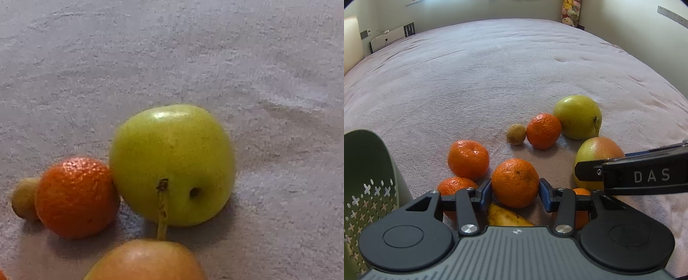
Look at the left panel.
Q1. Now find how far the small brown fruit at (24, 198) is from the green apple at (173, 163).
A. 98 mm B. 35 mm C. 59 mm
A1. A.

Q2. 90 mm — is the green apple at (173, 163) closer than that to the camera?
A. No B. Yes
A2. A.

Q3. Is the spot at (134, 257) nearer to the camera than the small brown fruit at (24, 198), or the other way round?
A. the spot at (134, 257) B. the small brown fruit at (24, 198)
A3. A.

